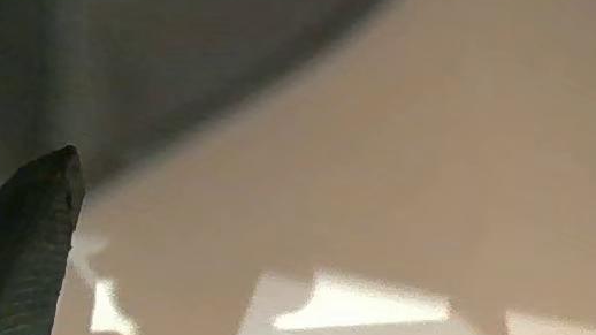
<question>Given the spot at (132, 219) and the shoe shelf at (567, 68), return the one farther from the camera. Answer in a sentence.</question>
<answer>Out of the spot at (132, 219) and the shoe shelf at (567, 68), the one further from the camera is the shoe shelf at (567, 68).</answer>
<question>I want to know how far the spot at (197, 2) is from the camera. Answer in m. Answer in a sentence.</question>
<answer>The spot at (197, 2) appears at a camera distance of 0.210 metres.</answer>
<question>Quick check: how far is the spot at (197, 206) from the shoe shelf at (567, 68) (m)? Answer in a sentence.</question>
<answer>The spot at (197, 206) and the shoe shelf at (567, 68) are 0.149 metres apart.</answer>
